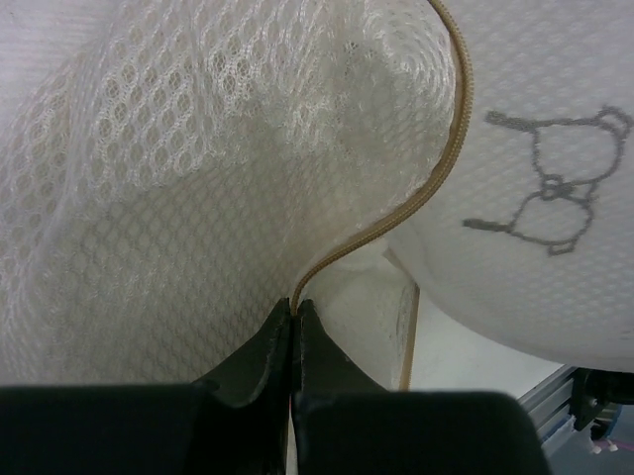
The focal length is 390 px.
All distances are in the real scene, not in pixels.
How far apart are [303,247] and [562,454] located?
1.389 feet

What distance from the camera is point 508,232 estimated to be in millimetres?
130

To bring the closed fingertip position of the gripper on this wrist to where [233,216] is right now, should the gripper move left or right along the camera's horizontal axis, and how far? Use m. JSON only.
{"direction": "left", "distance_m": 0.019}

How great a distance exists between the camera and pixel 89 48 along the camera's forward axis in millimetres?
99

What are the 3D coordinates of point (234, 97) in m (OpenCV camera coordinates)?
(-0.023, -0.036, 0.097)

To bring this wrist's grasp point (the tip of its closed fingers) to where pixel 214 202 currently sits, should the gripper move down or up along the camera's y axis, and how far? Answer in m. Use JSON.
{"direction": "up", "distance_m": 0.035}

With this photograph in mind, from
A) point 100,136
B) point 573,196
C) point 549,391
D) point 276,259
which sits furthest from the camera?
point 549,391

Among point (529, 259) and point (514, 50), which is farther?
point (529, 259)

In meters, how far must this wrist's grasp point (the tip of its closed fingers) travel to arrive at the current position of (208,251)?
0.045

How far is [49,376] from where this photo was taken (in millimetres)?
109

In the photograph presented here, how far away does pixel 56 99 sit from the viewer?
10.2 cm

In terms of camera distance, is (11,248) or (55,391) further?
(11,248)

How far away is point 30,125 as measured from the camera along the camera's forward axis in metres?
0.099

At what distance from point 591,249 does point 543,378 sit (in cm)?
27.6

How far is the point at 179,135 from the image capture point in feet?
0.316

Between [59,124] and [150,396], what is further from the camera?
[59,124]

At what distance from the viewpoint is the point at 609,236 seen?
0.117 metres

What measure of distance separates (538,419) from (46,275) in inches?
15.69

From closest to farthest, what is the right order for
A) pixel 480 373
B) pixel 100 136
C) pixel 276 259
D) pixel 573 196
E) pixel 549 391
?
pixel 100 136 → pixel 573 196 → pixel 276 259 → pixel 480 373 → pixel 549 391

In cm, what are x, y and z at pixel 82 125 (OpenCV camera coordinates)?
(-5.9, -2.9, 9.4)

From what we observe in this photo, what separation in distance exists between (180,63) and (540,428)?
1.364 ft

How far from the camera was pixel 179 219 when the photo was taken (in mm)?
108

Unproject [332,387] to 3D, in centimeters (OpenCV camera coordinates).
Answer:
(0.2, 2.7, 7.1)

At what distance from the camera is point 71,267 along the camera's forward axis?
99 millimetres

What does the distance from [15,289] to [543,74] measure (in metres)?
0.154

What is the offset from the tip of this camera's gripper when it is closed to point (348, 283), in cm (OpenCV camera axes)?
(1.9, -0.6, 1.5)

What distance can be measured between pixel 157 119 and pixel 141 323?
2.32 inches
